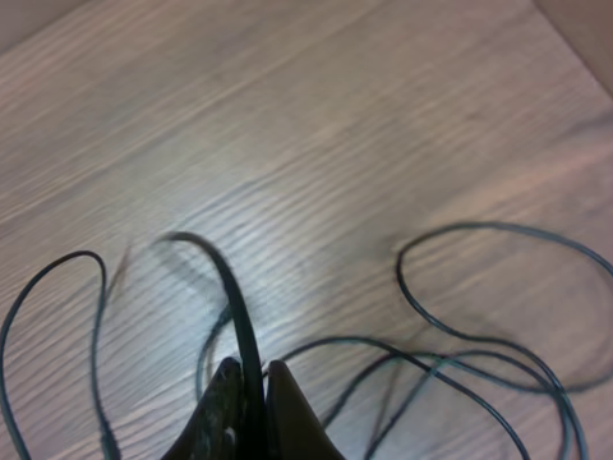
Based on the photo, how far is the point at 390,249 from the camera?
0.388 m

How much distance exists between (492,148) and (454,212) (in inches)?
2.84

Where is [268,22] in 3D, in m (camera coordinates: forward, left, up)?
(0.412, 0.038, 0.209)

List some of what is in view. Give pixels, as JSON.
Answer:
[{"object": "black cable", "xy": [222, 276]}]

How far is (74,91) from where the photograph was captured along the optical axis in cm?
39.2

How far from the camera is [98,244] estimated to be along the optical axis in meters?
0.373

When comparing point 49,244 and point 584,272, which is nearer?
point 49,244

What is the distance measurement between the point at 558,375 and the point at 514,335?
4.9cm

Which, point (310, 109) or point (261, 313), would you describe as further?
point (310, 109)

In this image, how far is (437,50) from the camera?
1.369 ft

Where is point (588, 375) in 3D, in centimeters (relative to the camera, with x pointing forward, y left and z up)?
(38.3, -24.2, -12.5)

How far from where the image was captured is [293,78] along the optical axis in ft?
1.331

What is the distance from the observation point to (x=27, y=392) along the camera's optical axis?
0.352 meters

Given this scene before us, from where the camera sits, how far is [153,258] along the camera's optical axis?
0.375 meters

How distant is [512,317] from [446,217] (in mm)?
104

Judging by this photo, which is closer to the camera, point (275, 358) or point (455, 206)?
point (275, 358)

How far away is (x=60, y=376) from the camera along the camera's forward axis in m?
0.356
